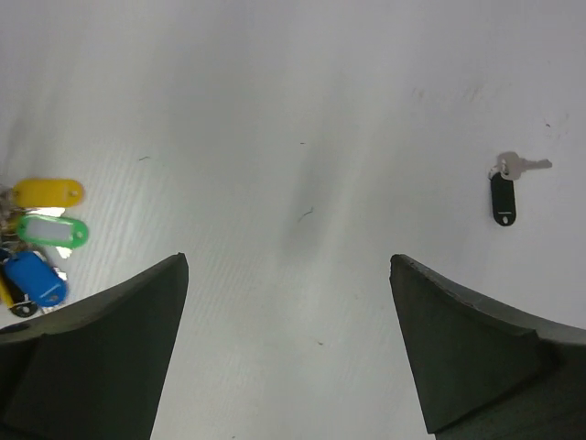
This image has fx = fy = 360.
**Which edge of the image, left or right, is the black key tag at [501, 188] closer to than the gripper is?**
right

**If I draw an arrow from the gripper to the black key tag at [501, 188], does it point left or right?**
right

